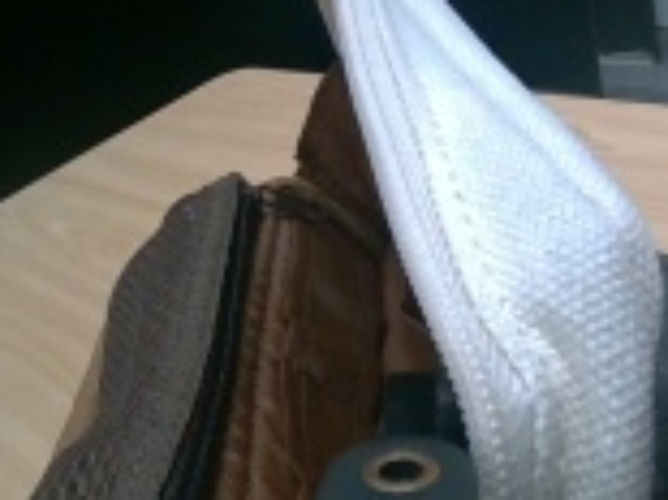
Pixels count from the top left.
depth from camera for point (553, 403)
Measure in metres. About 0.077 m.
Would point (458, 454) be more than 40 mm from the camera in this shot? Yes.
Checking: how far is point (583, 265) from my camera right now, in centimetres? About 8.5 cm.
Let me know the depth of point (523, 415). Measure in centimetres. About 7.7 cm.
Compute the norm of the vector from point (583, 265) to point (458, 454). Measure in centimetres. About 2.4 cm.
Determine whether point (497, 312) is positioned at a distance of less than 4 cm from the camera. No.
